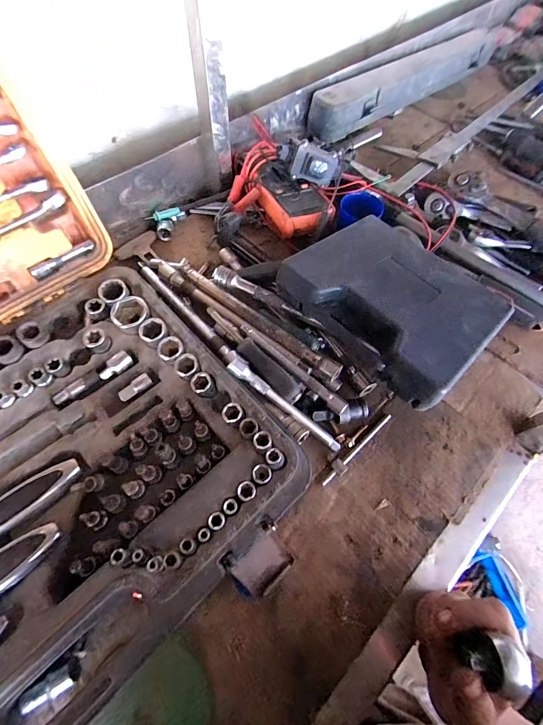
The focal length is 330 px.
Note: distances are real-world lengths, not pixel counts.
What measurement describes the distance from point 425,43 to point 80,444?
978 mm

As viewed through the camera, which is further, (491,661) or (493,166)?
(493,166)

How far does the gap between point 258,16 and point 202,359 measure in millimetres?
1494

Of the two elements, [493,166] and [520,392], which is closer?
[520,392]

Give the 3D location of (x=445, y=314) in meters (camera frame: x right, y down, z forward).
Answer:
(0.199, -0.055, 0.374)

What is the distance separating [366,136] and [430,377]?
54.4 centimetres

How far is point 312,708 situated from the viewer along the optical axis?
27.9 cm

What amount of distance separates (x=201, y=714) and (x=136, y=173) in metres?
0.59

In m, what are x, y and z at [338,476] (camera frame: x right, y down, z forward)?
(0.073, 0.124, 0.356)

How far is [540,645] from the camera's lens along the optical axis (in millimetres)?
1275

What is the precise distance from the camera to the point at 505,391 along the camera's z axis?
1.328 feet

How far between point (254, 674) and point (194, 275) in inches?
16.70

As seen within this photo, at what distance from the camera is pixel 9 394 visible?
1.135ft

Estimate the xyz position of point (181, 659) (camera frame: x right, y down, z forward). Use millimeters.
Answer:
(-78, 255, 281)

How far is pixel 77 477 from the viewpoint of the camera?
0.31 meters

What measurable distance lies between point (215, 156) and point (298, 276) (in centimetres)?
26.0

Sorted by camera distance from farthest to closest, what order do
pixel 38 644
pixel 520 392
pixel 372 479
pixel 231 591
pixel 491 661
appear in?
1. pixel 520 392
2. pixel 372 479
3. pixel 231 591
4. pixel 38 644
5. pixel 491 661

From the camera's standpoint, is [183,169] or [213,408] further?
[183,169]

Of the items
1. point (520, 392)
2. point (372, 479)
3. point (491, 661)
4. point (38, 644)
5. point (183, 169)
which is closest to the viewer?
point (491, 661)

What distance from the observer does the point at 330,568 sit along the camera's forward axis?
12.49 inches

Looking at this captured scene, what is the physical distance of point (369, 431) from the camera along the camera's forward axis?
1.233 feet

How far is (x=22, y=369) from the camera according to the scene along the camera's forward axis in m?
0.36

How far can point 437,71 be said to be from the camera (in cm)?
66.4
